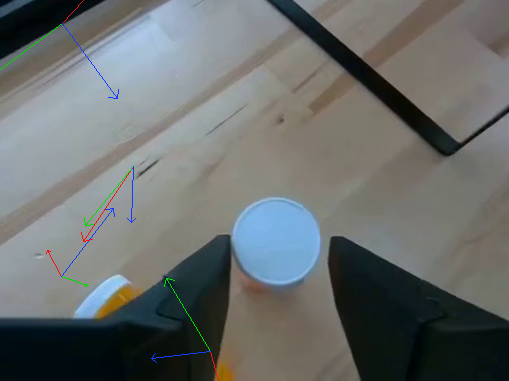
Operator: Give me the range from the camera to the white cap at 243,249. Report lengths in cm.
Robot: approx. 9.6 cm
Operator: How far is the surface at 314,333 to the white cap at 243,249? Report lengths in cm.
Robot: approx. 7.3 cm
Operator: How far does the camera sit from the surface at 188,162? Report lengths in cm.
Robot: approx. 17.0 cm
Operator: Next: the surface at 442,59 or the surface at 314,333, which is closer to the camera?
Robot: the surface at 314,333
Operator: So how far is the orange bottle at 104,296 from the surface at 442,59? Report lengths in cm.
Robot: approx. 21.3 cm
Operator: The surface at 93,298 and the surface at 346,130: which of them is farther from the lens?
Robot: the surface at 346,130
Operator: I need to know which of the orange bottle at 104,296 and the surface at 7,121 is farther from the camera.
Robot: the surface at 7,121
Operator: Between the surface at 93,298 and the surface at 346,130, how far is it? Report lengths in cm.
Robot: approx. 14.0 cm
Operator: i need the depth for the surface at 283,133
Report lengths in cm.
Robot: approx. 17.7 cm
